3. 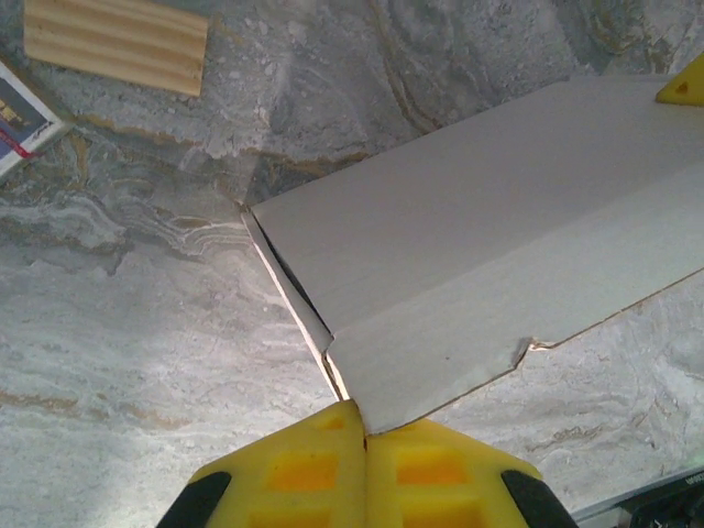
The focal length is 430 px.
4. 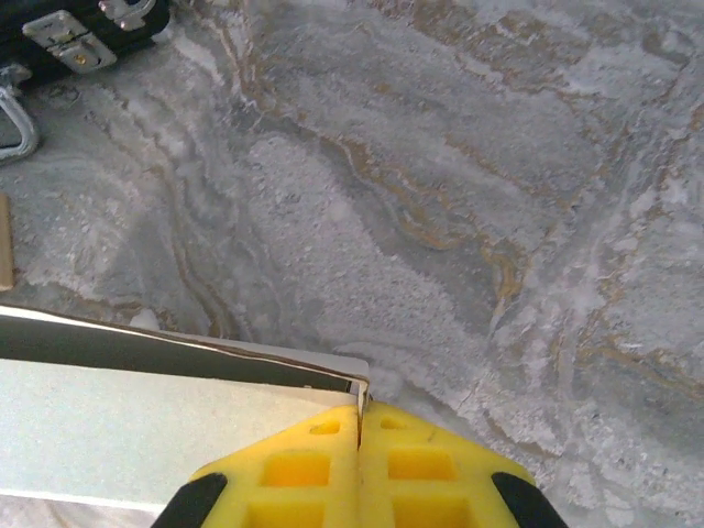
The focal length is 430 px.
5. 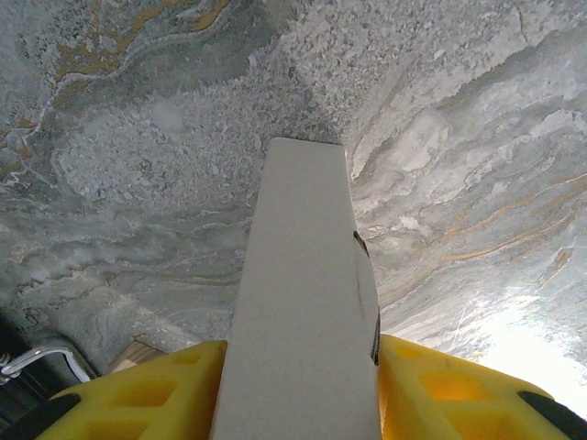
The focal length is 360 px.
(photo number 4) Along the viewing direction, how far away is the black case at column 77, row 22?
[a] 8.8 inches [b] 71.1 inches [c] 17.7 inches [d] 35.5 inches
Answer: a
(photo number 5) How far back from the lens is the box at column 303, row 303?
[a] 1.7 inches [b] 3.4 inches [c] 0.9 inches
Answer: b
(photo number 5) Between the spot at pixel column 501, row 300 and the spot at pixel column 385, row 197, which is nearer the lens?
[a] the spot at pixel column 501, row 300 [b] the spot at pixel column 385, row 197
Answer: b
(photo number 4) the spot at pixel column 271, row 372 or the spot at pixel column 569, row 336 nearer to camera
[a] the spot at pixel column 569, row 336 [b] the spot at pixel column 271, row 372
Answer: b
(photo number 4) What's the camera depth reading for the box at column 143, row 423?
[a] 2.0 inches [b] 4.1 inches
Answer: b
